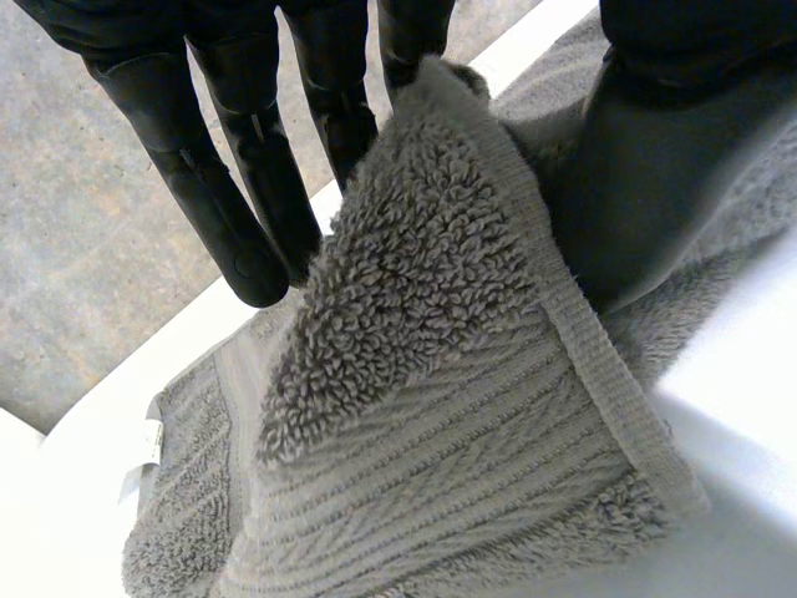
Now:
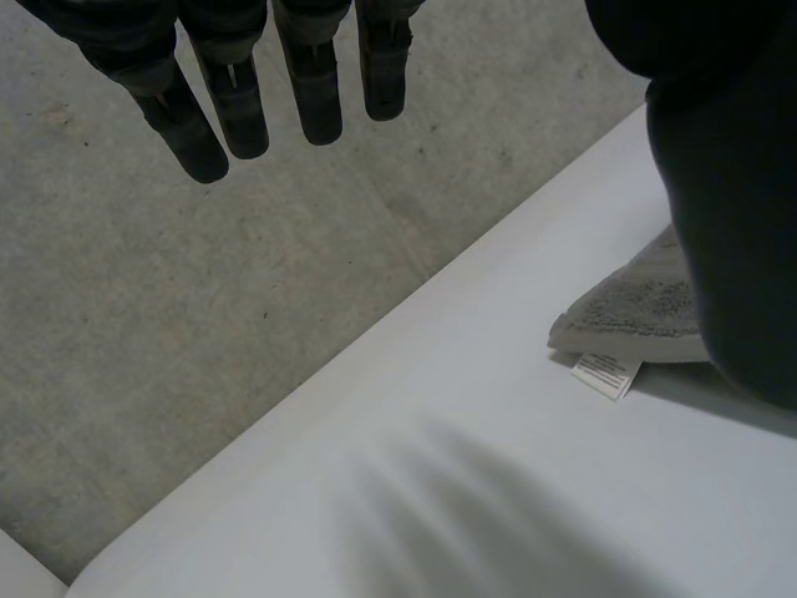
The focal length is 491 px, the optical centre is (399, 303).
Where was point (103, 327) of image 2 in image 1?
[35, 191]
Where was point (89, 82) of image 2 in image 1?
out of view
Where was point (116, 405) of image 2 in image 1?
[63, 272]
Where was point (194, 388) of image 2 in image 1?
[142, 254]
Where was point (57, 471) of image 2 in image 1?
[15, 335]
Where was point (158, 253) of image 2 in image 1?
[82, 110]
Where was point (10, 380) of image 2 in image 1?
out of view
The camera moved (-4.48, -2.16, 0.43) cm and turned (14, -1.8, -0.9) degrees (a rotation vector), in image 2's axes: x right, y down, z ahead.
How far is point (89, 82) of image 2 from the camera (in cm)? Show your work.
Match in image 1: out of view, so can't triangulate
Depth by eye ~ 53.8 cm
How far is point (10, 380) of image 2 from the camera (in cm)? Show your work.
Match in image 1: out of view, so can't triangulate
Depth by eye ~ 52.6 cm
